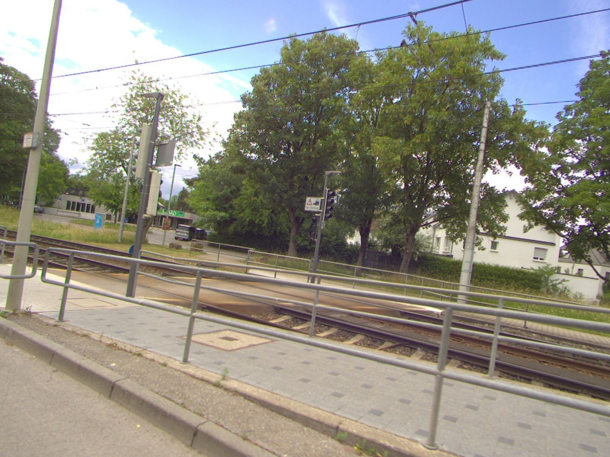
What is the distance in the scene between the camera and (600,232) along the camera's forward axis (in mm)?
20244

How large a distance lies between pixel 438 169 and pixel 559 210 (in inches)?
370

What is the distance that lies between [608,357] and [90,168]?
30.0 m

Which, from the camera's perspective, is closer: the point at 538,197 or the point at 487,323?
the point at 487,323

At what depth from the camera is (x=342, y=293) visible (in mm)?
13047

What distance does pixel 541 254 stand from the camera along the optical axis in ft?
128

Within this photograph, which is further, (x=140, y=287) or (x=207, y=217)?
(x=207, y=217)

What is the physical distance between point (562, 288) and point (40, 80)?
42493 millimetres

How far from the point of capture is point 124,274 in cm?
1119

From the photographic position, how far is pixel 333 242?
1454 inches

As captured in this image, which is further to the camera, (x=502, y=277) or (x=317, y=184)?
(x=502, y=277)

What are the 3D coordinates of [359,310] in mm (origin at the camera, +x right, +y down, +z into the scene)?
(1471, 2126, 9999)

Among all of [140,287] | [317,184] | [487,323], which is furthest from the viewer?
[317,184]

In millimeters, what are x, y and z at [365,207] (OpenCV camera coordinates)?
(3559, -1162, 21792)

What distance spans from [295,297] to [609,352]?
316 inches

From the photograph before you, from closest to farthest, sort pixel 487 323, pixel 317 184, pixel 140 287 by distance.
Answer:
pixel 140 287 < pixel 487 323 < pixel 317 184

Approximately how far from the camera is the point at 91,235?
78.7 feet

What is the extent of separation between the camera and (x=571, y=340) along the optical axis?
30.7 feet

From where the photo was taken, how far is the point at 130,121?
26.9 metres

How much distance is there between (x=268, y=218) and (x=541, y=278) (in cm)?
2656

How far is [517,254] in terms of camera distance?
1537 inches

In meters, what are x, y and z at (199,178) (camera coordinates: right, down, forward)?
(-13.88, -6.34, 50.73)

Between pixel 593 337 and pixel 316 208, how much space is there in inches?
373
